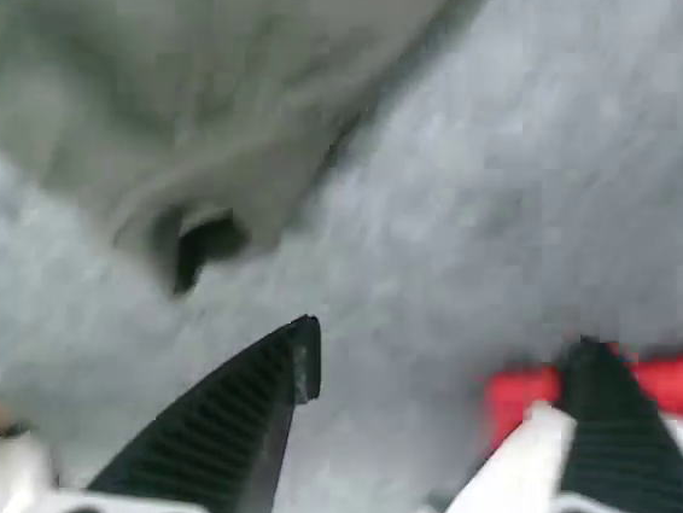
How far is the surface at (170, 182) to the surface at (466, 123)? approx. 0.091 m
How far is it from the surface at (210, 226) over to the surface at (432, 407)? approx. 0.108 m
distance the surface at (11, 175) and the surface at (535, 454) approx. 0.192 m
